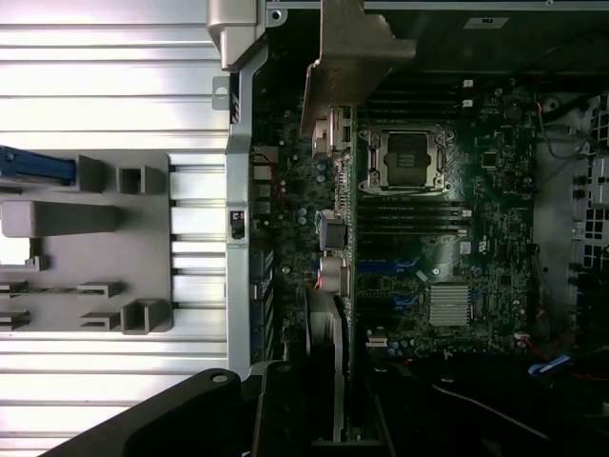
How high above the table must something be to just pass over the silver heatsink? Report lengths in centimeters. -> ~1.8 cm
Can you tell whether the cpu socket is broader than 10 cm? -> Nope
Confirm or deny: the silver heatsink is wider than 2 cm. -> Yep
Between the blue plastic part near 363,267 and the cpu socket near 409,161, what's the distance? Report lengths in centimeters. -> ~12.5 cm
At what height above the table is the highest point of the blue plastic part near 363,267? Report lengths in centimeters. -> ~2.3 cm
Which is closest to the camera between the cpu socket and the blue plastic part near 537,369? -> The blue plastic part
